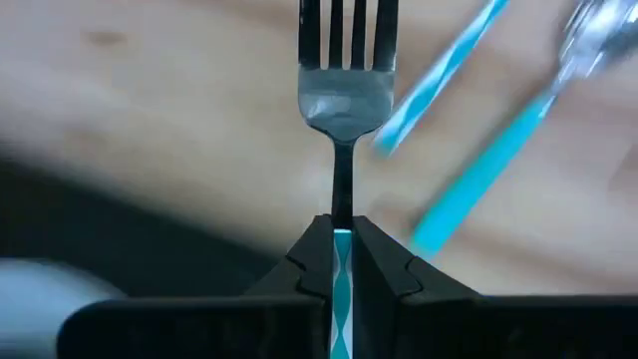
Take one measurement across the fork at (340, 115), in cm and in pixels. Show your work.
True size ≈ 2.8 cm
Opposite edges: (302, 115), (389, 115)
Size in pixels = 389 − 302 = 87 px
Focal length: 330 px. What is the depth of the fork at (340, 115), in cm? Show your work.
Depth = focal length × true size / size in pixels = 330 × 2.8 / 87 = 10.6 cm
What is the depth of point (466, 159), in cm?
20.5
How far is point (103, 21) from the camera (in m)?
0.205
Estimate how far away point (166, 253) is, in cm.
23.8
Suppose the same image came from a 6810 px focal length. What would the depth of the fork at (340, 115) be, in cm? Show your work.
Depth = focal length × true size / size in pixels = 6810 × 2.8 / 87 = 219.2 cm
